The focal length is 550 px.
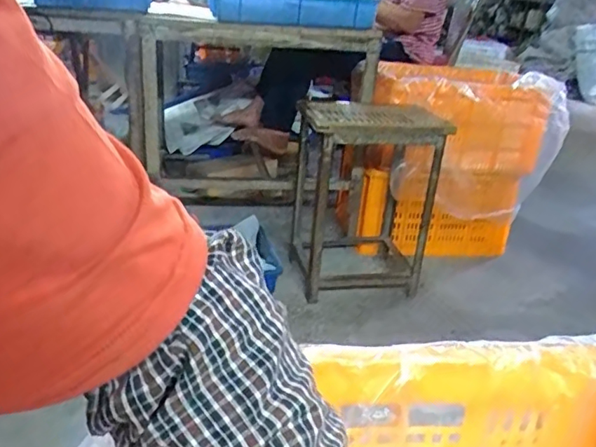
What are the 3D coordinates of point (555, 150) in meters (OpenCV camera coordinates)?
(0.722, -0.203, 1.537)

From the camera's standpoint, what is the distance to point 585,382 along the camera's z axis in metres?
0.38

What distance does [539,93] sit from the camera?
1.45m

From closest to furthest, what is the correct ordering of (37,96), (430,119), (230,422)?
1. (37,96)
2. (230,422)
3. (430,119)

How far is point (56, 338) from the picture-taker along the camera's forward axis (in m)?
0.20

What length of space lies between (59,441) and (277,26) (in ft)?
3.50

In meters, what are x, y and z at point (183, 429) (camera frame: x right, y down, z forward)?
(-0.049, 0.088, 0.234)

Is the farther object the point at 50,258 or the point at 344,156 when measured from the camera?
the point at 344,156

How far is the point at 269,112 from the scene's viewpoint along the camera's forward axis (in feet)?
6.95

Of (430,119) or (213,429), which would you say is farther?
(430,119)

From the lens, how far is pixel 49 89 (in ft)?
0.62

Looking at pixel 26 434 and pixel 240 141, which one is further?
pixel 240 141

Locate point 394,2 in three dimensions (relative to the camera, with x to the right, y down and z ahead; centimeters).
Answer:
(31.9, -73.2, 181.4)

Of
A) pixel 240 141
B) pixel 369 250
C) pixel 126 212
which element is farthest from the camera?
pixel 240 141

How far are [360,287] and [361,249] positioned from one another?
0.15 metres

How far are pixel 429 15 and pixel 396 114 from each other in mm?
684

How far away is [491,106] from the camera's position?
1.59m

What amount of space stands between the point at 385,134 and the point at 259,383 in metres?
1.04

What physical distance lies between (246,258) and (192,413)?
0.08 metres

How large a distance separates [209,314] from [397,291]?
1280 millimetres

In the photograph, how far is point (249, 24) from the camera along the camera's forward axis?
1.39 metres

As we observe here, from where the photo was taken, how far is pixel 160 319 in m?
0.23

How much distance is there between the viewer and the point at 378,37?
1.47m
